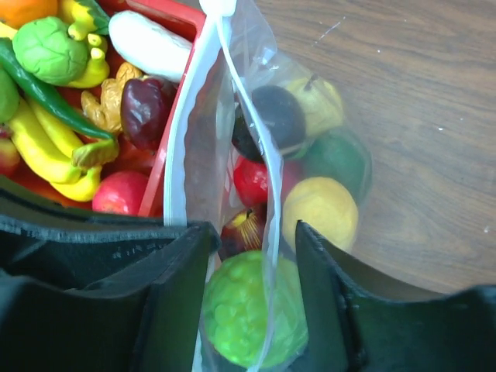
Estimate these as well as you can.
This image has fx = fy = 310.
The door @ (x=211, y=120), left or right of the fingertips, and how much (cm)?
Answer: not in the image
